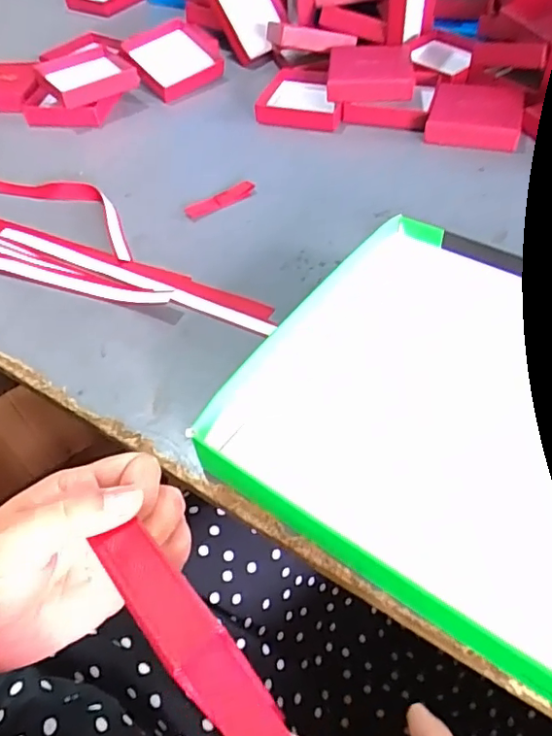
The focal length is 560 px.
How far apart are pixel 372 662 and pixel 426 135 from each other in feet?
1.763

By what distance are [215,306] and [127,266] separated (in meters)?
0.097

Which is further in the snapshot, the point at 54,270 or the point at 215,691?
the point at 54,270

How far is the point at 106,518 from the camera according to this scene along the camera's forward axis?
0.234 meters

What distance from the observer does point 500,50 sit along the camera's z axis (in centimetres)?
60.9

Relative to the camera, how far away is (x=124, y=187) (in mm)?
557

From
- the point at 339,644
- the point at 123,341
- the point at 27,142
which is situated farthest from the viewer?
the point at 27,142

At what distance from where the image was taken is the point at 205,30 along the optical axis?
750 mm

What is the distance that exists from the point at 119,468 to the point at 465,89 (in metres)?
0.579

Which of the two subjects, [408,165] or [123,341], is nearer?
[123,341]

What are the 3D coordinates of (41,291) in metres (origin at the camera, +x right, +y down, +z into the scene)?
(-0.199, -0.065, 0.476)

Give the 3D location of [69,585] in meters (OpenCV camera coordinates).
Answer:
(-0.096, 0.101, 0.262)

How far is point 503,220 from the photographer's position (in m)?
0.502

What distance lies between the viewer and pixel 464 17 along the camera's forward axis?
2.422 ft

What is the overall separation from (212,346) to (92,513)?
0.667 feet

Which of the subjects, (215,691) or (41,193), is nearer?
(215,691)

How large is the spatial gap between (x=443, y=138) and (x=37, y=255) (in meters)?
0.415

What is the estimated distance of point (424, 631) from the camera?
28.9 centimetres

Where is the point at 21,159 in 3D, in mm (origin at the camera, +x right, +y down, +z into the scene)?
(-298, -244, 657)

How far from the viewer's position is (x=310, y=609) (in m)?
0.533

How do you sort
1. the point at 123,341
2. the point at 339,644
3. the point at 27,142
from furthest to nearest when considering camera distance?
the point at 27,142
the point at 339,644
the point at 123,341

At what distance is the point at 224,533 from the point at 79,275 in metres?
0.251

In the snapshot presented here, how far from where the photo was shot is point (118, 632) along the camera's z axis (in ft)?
1.320
